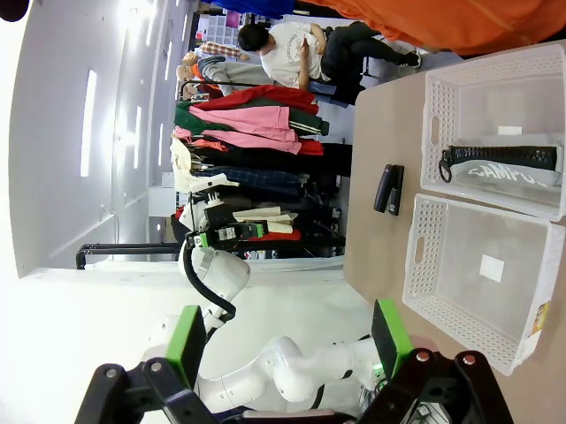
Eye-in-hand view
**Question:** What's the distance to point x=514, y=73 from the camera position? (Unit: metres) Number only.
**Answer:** 0.36

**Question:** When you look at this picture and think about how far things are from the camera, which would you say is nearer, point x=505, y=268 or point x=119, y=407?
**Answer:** point x=119, y=407

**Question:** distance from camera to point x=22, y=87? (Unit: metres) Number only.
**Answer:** 1.56

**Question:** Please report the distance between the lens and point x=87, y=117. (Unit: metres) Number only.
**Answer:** 2.74

